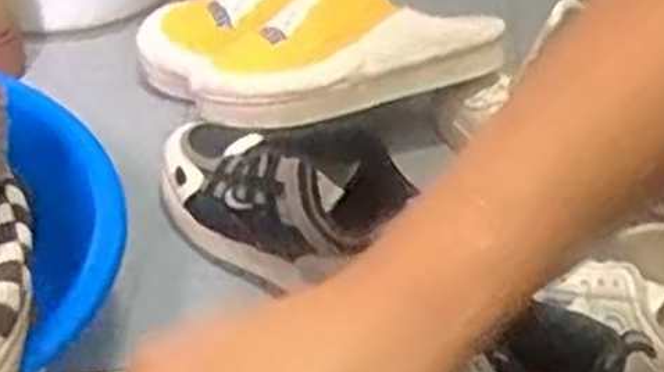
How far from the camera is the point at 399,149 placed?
847mm

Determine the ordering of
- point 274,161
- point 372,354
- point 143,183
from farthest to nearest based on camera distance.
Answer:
point 143,183
point 274,161
point 372,354

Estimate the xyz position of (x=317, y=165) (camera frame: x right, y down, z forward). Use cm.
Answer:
(-1.0, -1.3, 65.9)

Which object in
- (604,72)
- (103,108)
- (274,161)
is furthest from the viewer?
(103,108)

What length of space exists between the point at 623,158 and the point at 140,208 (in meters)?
0.50

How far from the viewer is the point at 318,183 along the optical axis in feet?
2.19

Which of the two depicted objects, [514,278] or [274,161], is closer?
[514,278]

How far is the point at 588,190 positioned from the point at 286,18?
518mm

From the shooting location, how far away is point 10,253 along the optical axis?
506mm

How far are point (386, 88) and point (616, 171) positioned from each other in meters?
0.49

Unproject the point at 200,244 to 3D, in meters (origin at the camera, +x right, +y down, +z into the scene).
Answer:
(-0.092, 0.041, 0.697)

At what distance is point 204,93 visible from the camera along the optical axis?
75.7 centimetres

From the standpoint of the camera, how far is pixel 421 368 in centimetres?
26.1

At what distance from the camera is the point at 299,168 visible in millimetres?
644

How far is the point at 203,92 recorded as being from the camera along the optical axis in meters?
0.76

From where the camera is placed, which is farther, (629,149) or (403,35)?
(403,35)

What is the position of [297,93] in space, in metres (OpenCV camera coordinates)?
(-0.026, -0.068, 0.740)

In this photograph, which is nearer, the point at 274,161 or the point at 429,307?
the point at 429,307

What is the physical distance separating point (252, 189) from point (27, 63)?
0.973ft

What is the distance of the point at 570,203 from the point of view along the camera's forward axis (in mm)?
280

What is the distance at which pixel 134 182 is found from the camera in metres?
0.74

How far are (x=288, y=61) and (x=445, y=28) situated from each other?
12.6cm

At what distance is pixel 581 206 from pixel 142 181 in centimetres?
51.2
